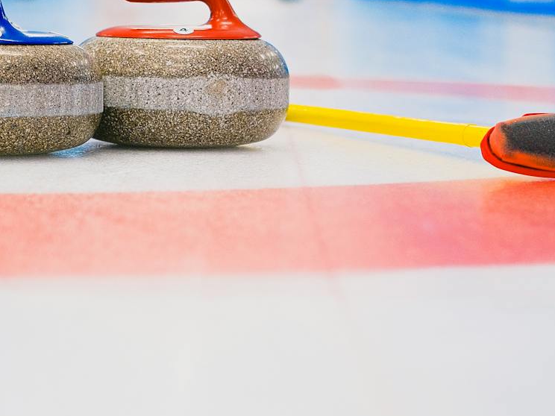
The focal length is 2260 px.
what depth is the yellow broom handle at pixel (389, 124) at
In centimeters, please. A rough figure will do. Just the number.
306
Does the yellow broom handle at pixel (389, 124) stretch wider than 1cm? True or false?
true
